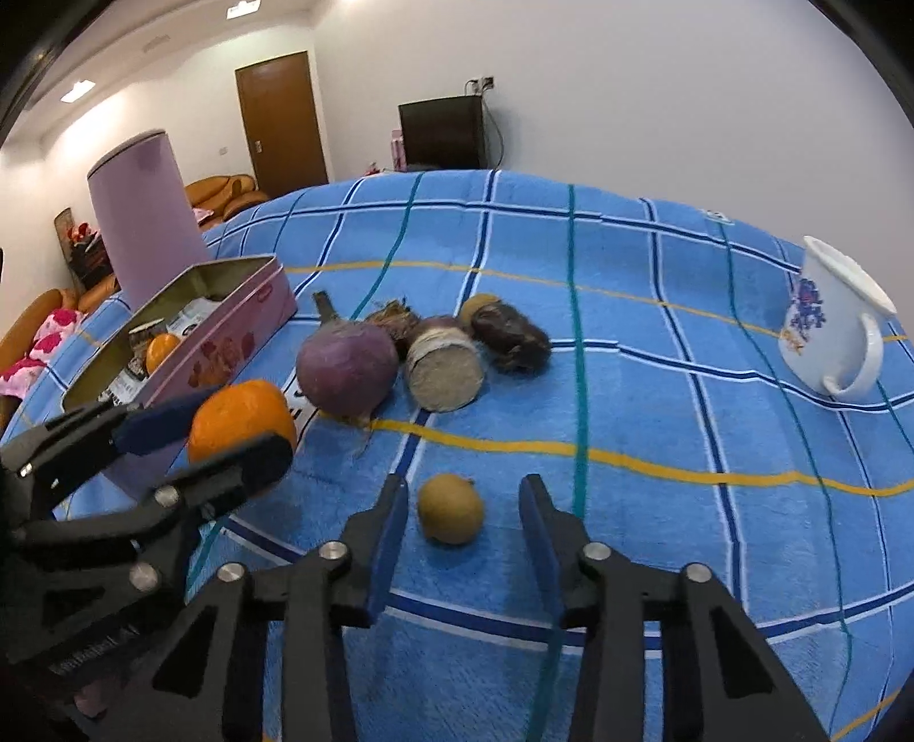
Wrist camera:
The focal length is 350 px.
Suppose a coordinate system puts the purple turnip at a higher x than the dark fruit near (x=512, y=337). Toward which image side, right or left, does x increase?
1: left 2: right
1
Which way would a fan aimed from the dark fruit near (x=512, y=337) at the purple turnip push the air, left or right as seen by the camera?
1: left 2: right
1
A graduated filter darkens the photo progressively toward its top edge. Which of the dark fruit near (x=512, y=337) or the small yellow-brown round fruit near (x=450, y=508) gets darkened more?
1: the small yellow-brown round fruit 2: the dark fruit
2
